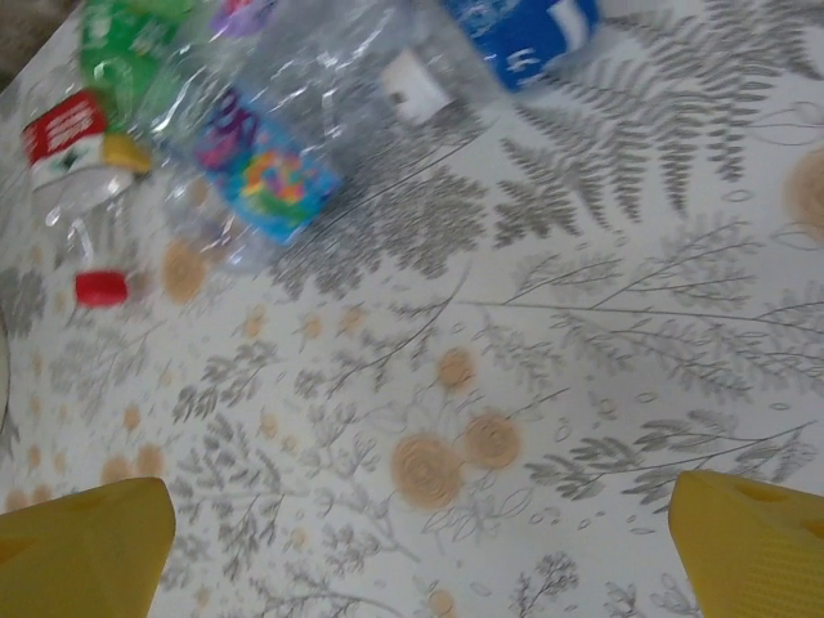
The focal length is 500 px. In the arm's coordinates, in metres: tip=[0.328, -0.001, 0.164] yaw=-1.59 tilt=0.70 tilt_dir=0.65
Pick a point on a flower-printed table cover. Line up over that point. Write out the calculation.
Flower-printed table cover: at (580, 386)
Spot straight below the gripper: (575, 412)
Offset right in the image ~ 0.003 m
Offset up in the image ~ 0.012 m
Image right, in the arm's axes = (cos(yaw), sin(yaw)) = (cos(-1.59), sin(-1.59)) = (-0.019, -1.000)
Image up, in the arm's axes = (-sin(yaw), cos(yaw)) = (1.000, -0.019)
Move = offset right * image right + offset up * image up = 0.003 * (-0.019, -1.000) + 0.012 * (1.000, -0.019) = (0.012, -0.003) m
Target = tip + move = (0.328, -0.001) + (0.012, -0.003) = (0.340, -0.004) m
Length of the move = sqrt(0.012**2 + (-0.003)**2) = 0.012 m
Already lined up (within 0.02 m)? 0.012 < 0.02, so yes
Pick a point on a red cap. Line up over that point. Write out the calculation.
Red cap: at (101, 289)
Spot straight below the gripper: (575, 412)
Offset right in the image ~ -0.300 m
Offset up in the image ~ 0.076 m
Image right, in the arm's axes = (cos(yaw), sin(yaw)) = (cos(-1.59), sin(-1.59)) = (-0.019, -1.000)
Image up, in the arm's axes = (-sin(yaw), cos(yaw)) = (1.000, -0.019)
Move = offset right * image right + offset up * image up = -0.300 * (-0.019, -1.000) + 0.076 * (1.000, -0.019) = (0.082, 0.299) m
Target = tip + move = (0.328, -0.001) + (0.082, 0.299) = (0.410, 0.298) m
Length of the move = sqrt(0.082**2 + 0.299**2) = 0.310 m
Already lined up (within 0.02 m)? 0.310 >= 0.02, so no
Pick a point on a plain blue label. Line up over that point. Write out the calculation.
Plain blue label: at (528, 32)
Spot straight below the gripper: (575, 412)
Offset right in the image ~ 0.000 m
Offset up in the image ~ 0.150 m
Image right, in the arm's axes = (cos(yaw), sin(yaw)) = (cos(-1.59), sin(-1.59)) = (-0.019, -1.000)
Image up, in the arm's axes = (-sin(yaw), cos(yaw)) = (1.000, -0.019)
Move = offset right * image right + offset up * image up = 0.000 * (-0.019, -1.000) + 0.150 * (1.000, -0.019) = (0.150, -0.003) m
Target = tip + move = (0.328, -0.001) + (0.150, -0.003) = (0.478, -0.004) m
Length of the move = sqrt(0.150**2 + (-0.003)**2) = 0.150 m
Already lined up (within 0.02 m)? 0.150 >= 0.02, so no
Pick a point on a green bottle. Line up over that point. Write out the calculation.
Green bottle: at (122, 39)
Spot straight below the gripper: (575, 412)
Offset right in the image ~ -0.246 m
Offset up in the image ~ 0.224 m
Image right, in the arm's axes = (cos(yaw), sin(yaw)) = (cos(-1.59), sin(-1.59)) = (-0.019, -1.000)
Image up, in the arm's axes = (-sin(yaw), cos(yaw)) = (1.000, -0.019)
Move = offset right * image right + offset up * image up = -0.246 * (-0.019, -1.000) + 0.224 * (1.000, -0.019) = (0.229, 0.242) m
Target = tip + move = (0.328, -0.001) + (0.229, 0.242) = (0.557, 0.241) m
Length of the move = sqrt(0.229**2 + 0.242**2) = 0.333 m
Already lined up (within 0.02 m)? 0.333 >= 0.02, so no
